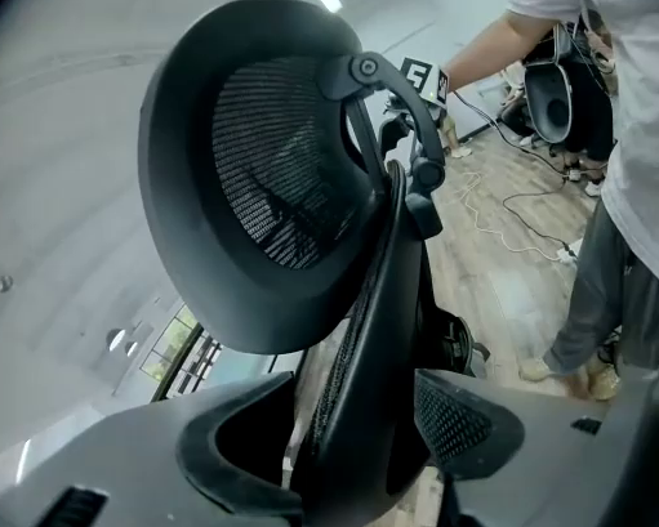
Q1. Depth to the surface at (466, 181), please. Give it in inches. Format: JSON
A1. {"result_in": 86.5}

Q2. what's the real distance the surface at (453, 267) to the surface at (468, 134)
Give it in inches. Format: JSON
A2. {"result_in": 147.7}

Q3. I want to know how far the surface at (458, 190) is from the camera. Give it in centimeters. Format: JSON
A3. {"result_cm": 219.0}

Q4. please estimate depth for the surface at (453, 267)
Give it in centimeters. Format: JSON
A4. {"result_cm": 143.0}

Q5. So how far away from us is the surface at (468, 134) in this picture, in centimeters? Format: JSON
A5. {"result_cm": 311.5}

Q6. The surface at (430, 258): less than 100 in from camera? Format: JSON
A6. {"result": true}

